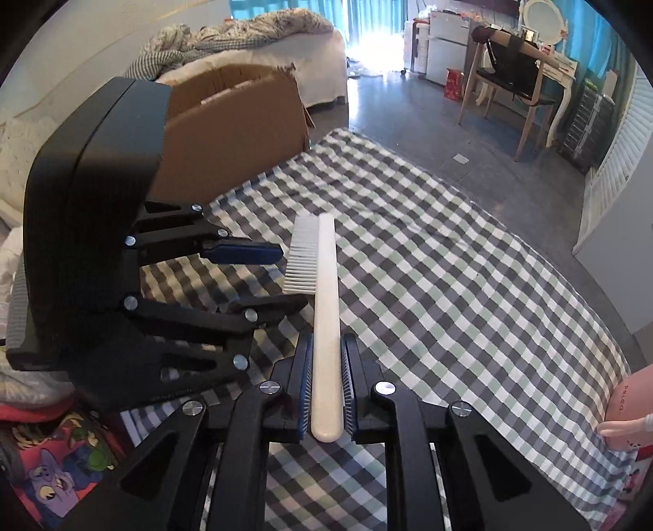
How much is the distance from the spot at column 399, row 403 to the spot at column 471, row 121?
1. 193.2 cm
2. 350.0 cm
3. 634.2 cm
1
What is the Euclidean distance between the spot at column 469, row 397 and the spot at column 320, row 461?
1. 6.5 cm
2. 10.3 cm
2
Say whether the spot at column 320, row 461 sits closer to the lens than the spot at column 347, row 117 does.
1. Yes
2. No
1
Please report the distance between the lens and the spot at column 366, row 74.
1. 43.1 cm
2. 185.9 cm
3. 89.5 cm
2
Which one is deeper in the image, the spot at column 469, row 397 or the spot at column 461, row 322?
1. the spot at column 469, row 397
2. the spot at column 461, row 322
2
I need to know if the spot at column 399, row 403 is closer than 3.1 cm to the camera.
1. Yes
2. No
2
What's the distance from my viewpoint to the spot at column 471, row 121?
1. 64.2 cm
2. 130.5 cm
2
